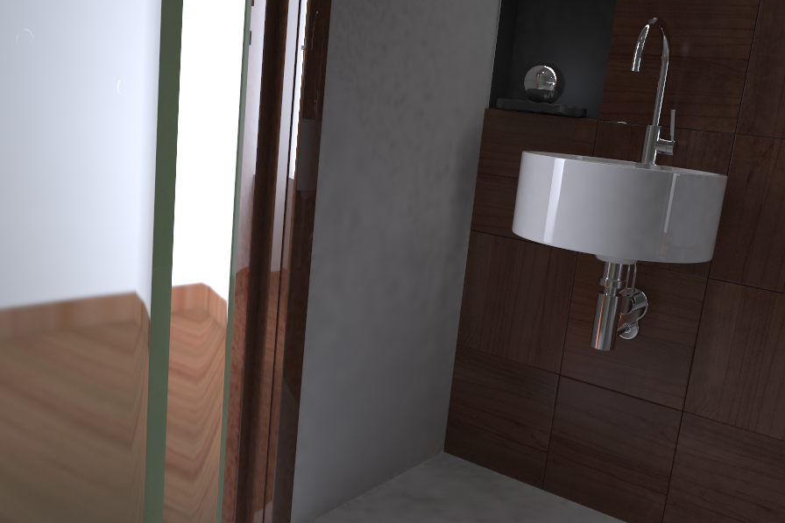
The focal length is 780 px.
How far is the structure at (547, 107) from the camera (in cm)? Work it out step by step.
Opposite edges: (496, 103), (586, 112)
Physical size ≈ 22.2 cm
Size in the image = sqrt((586 - 496)^2 + (112 - 103)^2) = 90 px
Distance from the camera = focal length * physical size / size in the image = 780 * 22.2 / 90 = 192.4 cm
